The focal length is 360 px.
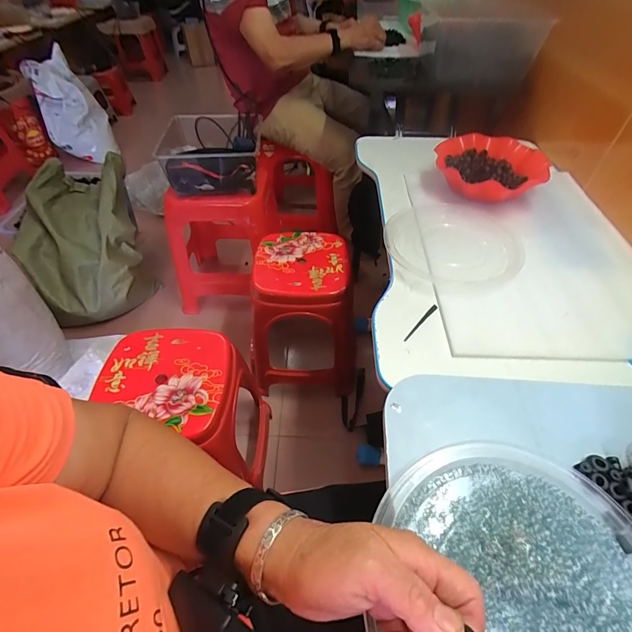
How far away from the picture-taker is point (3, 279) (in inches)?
39.53

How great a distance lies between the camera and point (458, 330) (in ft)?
1.730

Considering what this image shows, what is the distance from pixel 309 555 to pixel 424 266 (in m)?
0.500

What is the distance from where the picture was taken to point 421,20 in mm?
1134

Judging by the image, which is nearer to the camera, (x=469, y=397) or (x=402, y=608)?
(x=402, y=608)

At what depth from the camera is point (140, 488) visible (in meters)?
0.281

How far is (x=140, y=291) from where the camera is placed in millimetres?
1413

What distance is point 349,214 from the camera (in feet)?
4.663

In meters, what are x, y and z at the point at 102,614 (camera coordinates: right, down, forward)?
(-0.104, 0.145, 0.173)

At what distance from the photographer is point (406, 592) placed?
189mm

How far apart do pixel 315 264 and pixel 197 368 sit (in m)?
0.411

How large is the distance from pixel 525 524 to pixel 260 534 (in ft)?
0.705

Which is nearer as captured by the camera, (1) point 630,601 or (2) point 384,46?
(1) point 630,601

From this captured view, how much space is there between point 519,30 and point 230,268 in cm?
130.5

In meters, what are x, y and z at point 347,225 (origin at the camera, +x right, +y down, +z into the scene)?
(0.129, -0.375, 1.474)

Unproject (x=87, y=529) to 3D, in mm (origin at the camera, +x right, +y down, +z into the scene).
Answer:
(-124, 116, 193)

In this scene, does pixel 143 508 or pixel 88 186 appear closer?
pixel 143 508

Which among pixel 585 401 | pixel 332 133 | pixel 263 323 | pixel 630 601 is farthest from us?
pixel 332 133

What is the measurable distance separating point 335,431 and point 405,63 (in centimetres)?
110.8

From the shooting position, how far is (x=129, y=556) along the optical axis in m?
0.200

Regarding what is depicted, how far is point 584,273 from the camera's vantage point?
604 mm

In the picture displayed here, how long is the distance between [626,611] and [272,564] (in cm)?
26.7

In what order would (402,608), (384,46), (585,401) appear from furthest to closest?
(384,46)
(585,401)
(402,608)
